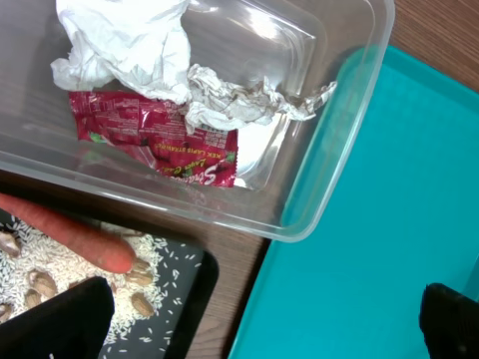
Right now, the carrot at (108,252) is 220mm from the gripper tips.
